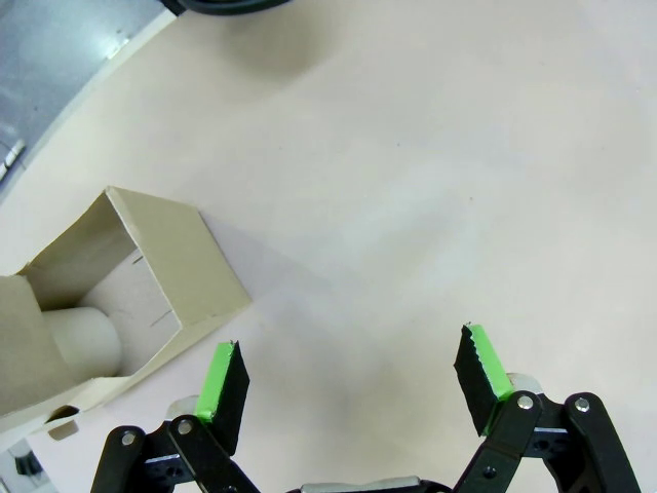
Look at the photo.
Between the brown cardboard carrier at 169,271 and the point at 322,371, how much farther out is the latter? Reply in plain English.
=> How much farther the point at 322,371 is than the brown cardboard carrier at 169,271 from the camera: 0.065 m.
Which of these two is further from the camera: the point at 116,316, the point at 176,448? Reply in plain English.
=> Between the point at 116,316 and the point at 176,448, the object deeper in the scene is the point at 116,316.
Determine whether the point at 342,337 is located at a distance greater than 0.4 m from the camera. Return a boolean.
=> false
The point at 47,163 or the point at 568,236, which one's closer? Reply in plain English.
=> When the point at 568,236 and the point at 47,163 are compared by distance to the camera, the closer is the point at 568,236.
